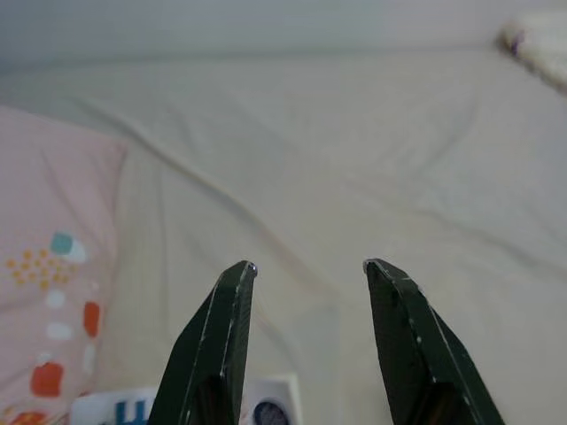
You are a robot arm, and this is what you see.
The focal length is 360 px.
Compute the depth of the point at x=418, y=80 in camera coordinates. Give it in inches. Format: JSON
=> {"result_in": 32.3}
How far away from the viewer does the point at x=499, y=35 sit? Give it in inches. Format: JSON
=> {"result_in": 37.1}
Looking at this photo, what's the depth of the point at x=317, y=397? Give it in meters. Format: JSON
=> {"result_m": 0.350}
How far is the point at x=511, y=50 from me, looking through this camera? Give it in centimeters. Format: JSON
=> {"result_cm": 92.5}
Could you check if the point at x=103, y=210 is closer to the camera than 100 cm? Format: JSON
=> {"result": true}
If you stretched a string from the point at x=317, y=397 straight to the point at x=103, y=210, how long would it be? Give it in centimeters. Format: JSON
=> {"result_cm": 34.0}
